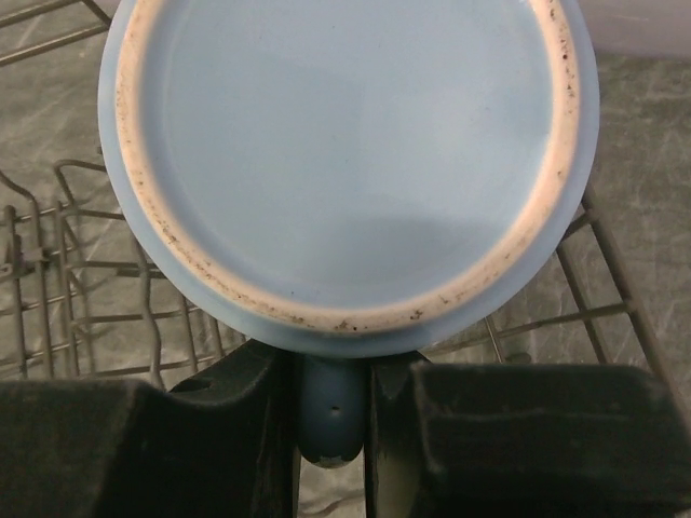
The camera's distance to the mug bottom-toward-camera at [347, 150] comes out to 86 mm.
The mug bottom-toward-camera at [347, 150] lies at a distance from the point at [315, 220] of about 16 mm.
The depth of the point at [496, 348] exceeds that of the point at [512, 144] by 127 mm.
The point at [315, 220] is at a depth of 85 mm.
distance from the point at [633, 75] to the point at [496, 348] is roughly 173 mm
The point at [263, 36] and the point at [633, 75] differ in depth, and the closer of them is the point at [263, 36].
